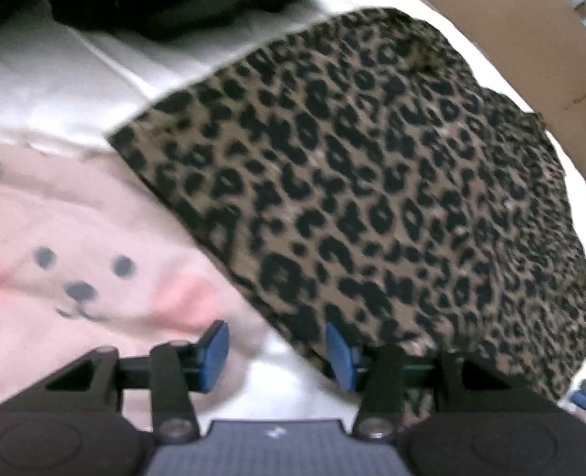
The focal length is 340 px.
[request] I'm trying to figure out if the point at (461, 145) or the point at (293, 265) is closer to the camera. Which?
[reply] The closer one is the point at (293, 265).
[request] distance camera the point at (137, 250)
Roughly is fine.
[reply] Approximately 162 millimeters.
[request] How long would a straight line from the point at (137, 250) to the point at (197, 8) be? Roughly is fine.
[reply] 162 millimeters or so.
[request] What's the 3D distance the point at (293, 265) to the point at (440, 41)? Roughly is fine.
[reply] roughly 332 millimeters
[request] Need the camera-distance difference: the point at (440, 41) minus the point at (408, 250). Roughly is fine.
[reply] Roughly 92 millimeters farther from the camera.
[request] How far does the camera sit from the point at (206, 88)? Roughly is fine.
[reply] The camera is 194 millimeters from the point at (206, 88).
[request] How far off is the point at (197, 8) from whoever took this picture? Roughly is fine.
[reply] Estimated at 179 millimeters.
